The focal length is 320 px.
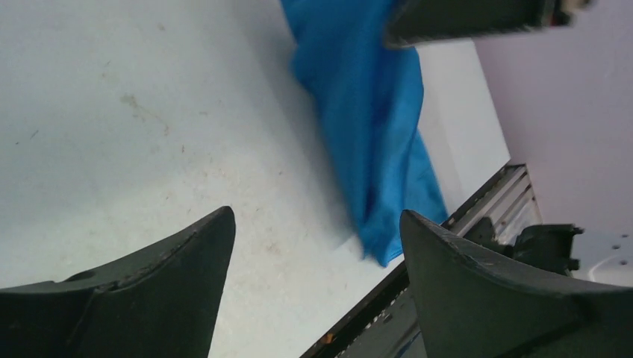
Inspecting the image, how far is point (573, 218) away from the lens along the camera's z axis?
2.112 feet

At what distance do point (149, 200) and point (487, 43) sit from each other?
2.193ft

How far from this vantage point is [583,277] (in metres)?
0.33

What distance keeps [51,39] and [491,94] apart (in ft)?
2.31

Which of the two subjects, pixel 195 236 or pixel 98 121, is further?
pixel 98 121

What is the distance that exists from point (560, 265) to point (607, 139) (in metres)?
0.36

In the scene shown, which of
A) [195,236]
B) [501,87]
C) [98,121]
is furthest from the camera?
[501,87]

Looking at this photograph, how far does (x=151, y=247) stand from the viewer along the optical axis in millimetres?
98

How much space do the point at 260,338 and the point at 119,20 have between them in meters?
0.29

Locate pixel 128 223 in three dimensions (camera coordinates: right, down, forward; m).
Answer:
(-0.140, 0.032, 0.235)

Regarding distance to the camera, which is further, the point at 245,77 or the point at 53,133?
the point at 245,77

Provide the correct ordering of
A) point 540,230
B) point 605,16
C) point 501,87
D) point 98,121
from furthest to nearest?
point 501,87 → point 605,16 → point 540,230 → point 98,121

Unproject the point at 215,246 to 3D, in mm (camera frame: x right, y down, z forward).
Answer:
(-40, 26, 126)

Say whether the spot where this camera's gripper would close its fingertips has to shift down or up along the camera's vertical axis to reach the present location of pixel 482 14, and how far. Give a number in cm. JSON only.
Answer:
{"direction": "up", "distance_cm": 10.4}

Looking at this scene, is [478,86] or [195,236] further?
[478,86]

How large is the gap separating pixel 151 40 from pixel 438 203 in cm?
40.0

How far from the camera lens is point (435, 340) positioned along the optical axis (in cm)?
10.7

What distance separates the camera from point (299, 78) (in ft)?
1.11

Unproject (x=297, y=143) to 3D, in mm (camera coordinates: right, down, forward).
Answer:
(-21, -38, 334)

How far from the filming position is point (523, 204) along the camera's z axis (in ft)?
2.10

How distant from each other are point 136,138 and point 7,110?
7.3cm

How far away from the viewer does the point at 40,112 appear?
21.2 centimetres

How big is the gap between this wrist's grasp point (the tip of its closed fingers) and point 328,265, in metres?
0.20

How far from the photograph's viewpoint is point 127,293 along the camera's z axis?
6.9 cm

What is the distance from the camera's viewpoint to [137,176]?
0.24 metres

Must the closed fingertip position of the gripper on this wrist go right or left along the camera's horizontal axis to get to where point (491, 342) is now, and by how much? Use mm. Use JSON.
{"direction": "right", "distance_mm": 41}

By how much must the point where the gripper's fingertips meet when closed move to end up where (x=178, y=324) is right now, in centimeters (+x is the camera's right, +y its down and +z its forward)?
(-4.0, 2.5, -5.5)
